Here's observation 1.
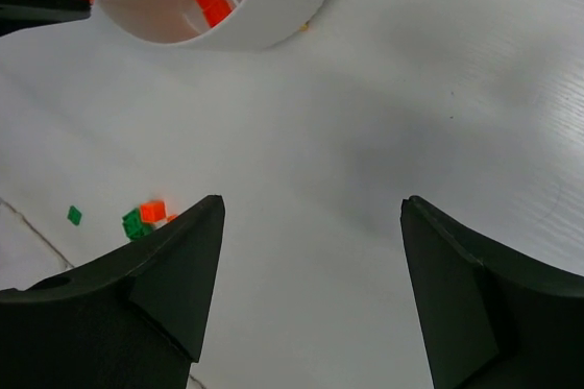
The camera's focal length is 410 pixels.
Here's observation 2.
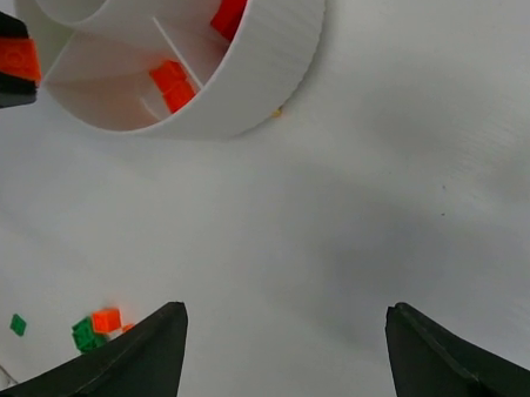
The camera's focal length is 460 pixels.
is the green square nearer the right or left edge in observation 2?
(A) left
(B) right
(A) left
